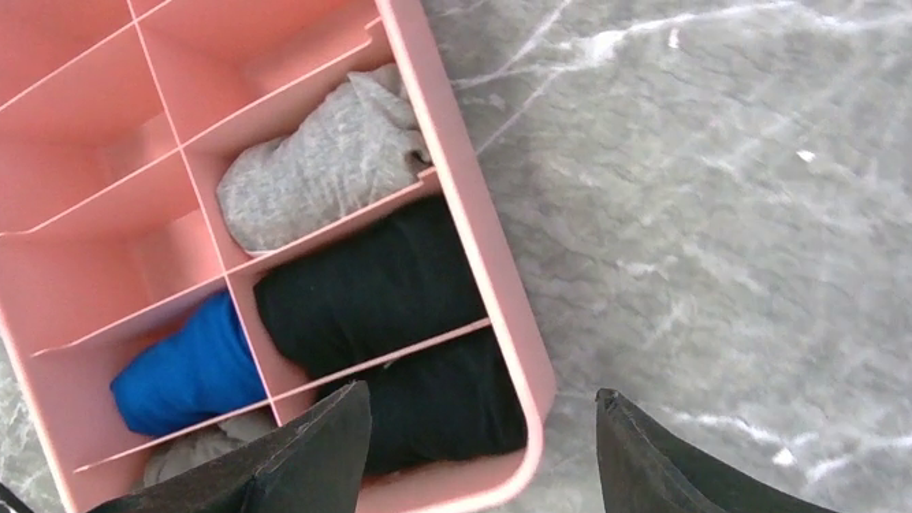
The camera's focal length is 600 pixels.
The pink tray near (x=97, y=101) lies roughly twenty-nine centimetres from the fingertips.
